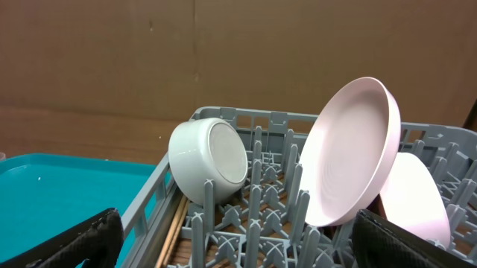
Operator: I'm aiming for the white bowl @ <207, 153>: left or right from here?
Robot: Left
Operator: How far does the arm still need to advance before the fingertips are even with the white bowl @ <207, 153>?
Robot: 16.4 cm
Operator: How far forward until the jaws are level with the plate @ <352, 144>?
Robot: 18.6 cm
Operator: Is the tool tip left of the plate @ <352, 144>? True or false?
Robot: True
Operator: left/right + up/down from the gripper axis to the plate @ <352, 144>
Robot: Right by 13.7 cm and down by 6.0 cm
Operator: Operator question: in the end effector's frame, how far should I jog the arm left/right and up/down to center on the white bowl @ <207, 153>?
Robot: Left by 3.3 cm and down by 6.1 cm
